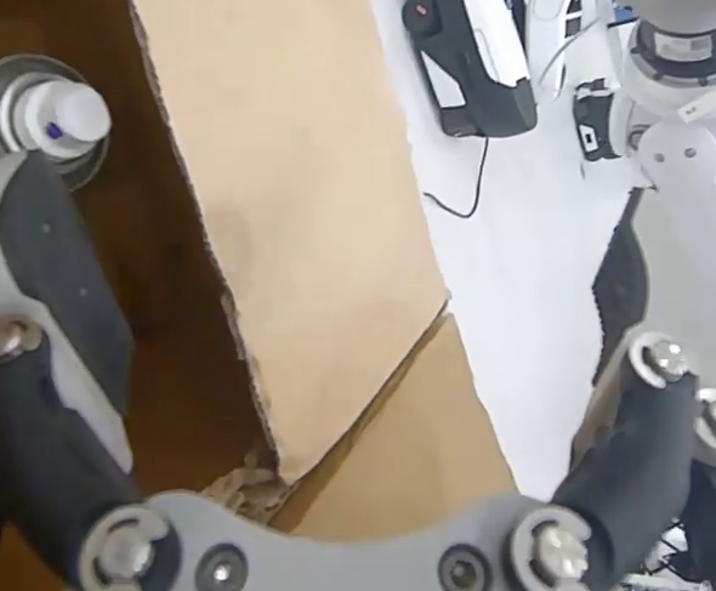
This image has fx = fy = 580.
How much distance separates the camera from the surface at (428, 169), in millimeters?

Somewhere near 2074 mm.

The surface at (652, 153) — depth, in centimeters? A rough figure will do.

Looks like 38 cm.

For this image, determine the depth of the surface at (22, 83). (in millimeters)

152 mm, roughly.

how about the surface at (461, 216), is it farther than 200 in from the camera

nope

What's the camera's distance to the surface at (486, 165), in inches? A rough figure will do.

It's about 102 in away.

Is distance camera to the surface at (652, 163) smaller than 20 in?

yep

